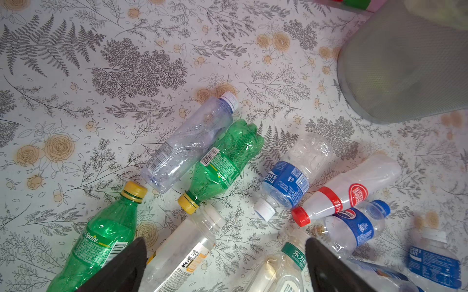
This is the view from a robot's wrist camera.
A vertical partition drawn in the image halfway between the white cap at [264, 209] and the blue cap at [381, 204] splits the picture in two. Which part holds the blue cap at [381, 204]: right or left?
A) right B) left
=> A)
From the camera's view, which side of the blue cap at [381, 204] should I push, right or left, to slide it away from the green Sprite bottle at [218, 168]?
A) left B) right
=> A)
